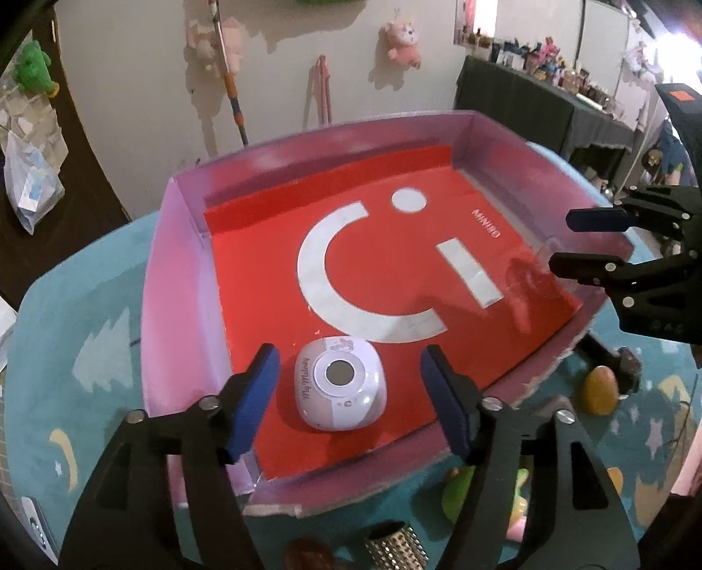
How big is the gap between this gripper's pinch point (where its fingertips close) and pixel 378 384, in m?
0.023

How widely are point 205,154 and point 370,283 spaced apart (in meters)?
1.165

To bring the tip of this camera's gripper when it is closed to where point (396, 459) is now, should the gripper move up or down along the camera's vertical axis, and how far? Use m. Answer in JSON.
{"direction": "down", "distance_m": 0.047}

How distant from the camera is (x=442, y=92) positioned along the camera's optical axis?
112.2 centimetres

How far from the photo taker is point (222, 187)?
200 millimetres

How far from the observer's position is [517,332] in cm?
16.0

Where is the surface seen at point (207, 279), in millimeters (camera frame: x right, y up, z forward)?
(-109, 0, 189)

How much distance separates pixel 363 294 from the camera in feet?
0.604

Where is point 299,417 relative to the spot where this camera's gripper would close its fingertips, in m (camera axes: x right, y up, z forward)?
(-0.027, -0.042, 0.004)

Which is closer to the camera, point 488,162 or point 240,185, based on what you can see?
point 240,185

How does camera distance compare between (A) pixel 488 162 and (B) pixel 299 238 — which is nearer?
(B) pixel 299 238

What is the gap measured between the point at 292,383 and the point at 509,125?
1.346 metres

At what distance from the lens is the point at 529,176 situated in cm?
20.8

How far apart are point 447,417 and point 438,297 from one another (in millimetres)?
111

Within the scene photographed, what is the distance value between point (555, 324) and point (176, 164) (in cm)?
133.1

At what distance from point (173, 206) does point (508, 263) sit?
265 mm

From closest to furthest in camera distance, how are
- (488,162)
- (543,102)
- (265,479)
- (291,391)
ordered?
(265,479), (291,391), (488,162), (543,102)

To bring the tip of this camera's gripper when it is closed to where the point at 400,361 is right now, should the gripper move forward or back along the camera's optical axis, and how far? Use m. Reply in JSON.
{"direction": "forward", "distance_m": 0.024}

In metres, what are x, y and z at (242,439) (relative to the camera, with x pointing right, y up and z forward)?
(-0.033, -0.050, 0.070)

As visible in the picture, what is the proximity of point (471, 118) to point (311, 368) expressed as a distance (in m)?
0.292

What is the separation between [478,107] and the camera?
3.472ft

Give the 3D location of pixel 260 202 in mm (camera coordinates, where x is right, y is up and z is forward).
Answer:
(-74, 65, 215)

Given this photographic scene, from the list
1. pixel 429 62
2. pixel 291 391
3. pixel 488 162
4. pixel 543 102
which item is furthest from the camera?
pixel 429 62

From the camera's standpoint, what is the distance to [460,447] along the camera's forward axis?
0.063m

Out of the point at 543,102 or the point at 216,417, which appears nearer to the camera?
the point at 216,417

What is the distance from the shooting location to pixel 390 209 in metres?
0.233

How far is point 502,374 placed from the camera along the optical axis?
0.472 ft
